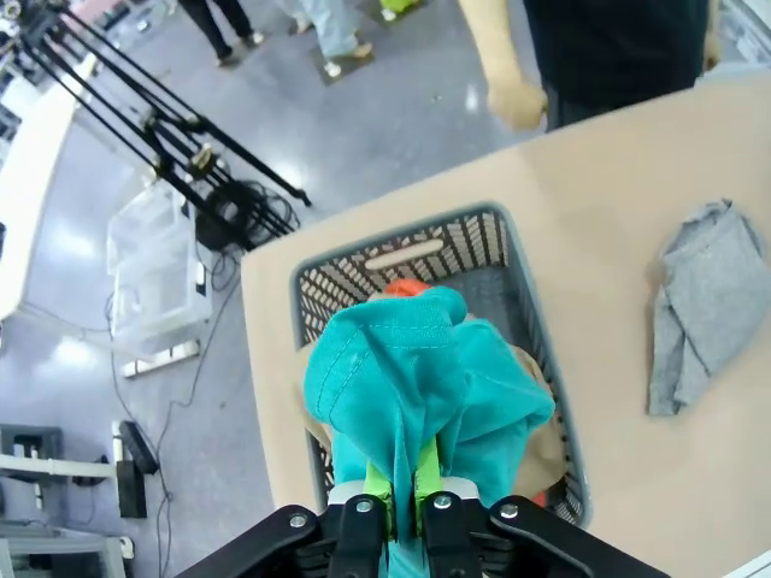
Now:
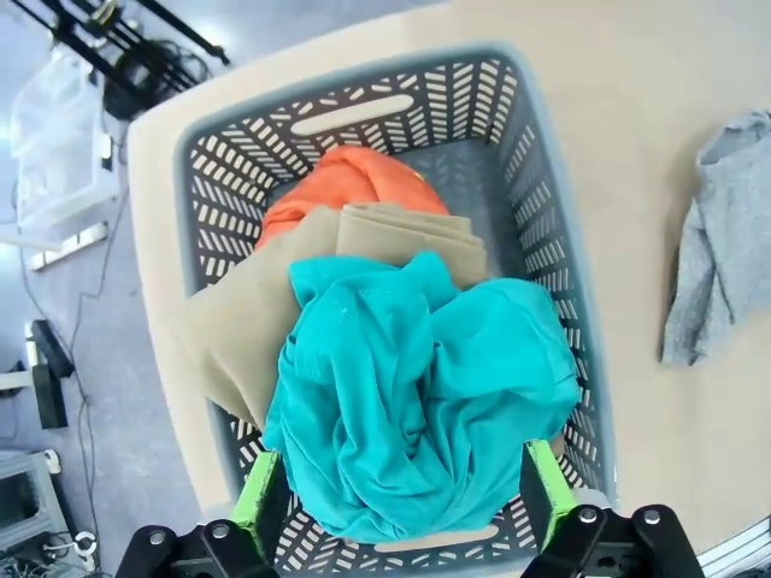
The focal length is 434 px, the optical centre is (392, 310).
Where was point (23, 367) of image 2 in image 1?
[107, 461]
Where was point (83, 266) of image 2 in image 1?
[175, 378]
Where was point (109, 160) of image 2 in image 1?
[202, 286]
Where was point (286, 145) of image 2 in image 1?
[362, 276]
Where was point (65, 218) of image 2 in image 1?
[159, 333]
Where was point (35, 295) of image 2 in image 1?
[125, 399]
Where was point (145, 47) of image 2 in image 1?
[233, 186]
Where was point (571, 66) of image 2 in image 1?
[562, 200]
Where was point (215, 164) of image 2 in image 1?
[314, 288]
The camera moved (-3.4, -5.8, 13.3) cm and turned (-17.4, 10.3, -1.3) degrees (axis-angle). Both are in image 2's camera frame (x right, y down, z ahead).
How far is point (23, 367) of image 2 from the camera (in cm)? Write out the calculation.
Same point in image 1: (107, 461)
Lens distortion: too large to triangulate
Depth ≈ 144.1 cm
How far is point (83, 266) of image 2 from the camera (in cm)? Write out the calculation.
Same point in image 1: (175, 378)
Lens distortion: too large to triangulate
Depth ≈ 139.5 cm
